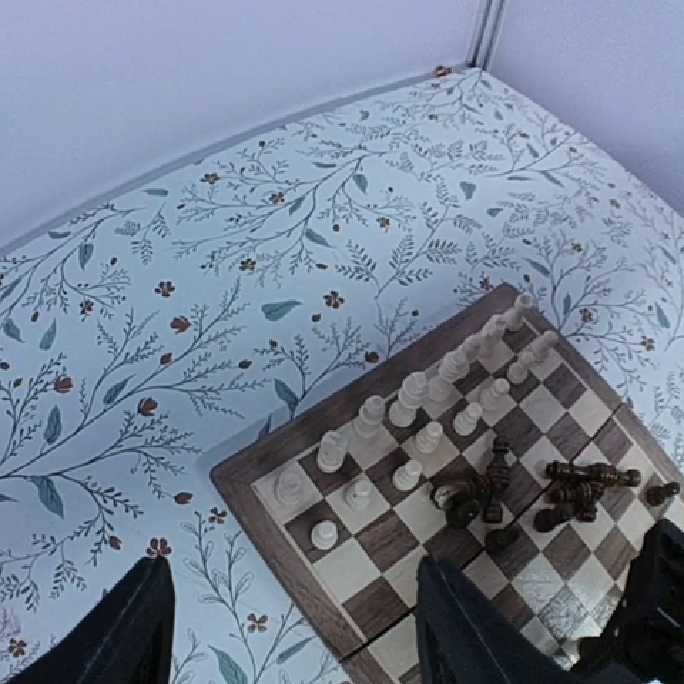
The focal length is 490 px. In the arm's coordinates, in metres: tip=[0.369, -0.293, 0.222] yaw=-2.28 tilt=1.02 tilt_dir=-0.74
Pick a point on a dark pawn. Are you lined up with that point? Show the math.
Dark pawn: pixel (499, 540)
Going straight down, the gripper lands at: (281, 604)
Offset right in the picture ≈ 0.134 m
Offset up in the picture ≈ 0.030 m
Picture right, in the arm's axes = (cos(yaw), sin(yaw)) = (cos(-2.28), sin(-2.28)) = (-0.651, -0.759)
Picture up, in the arm's axes = (-sin(yaw), cos(yaw)) = (0.759, -0.651)
Move = offset right × picture right + offset up × picture up = 0.134 × (-0.651, -0.759) + 0.030 × (0.759, -0.651) = (-0.064, -0.121) m
Goal = tip + move = (0.369, -0.293) + (-0.064, -0.121) = (0.305, -0.414) m
Distance to move = √((-0.064)² + (-0.121)²) = 0.137 m
Lined up (within 0.02 m)? 0.137 ≥ 0.02, so no
